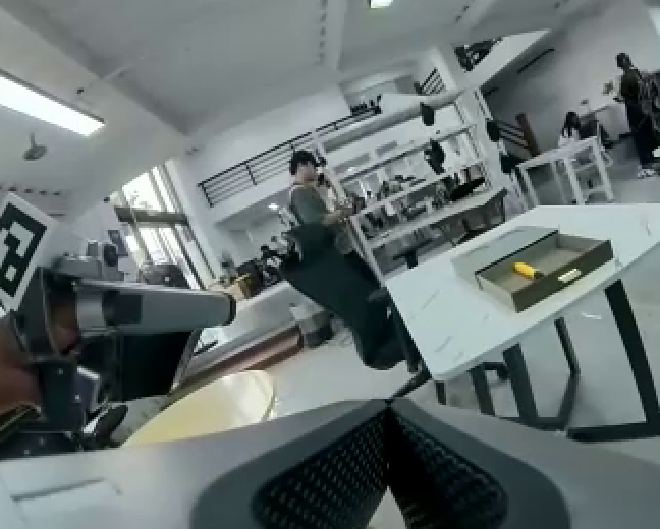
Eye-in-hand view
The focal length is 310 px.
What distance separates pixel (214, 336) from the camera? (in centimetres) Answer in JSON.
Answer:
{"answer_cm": 452.9}
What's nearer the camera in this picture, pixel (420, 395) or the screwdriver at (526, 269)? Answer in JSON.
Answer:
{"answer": "screwdriver at (526, 269)"}
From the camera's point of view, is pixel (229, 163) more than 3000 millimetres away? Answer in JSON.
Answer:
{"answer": true}
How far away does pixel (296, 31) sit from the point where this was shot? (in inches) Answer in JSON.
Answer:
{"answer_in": 103.2}
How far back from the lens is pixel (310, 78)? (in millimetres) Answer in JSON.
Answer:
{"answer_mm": 3441}
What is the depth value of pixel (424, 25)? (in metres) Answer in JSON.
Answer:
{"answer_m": 3.196}
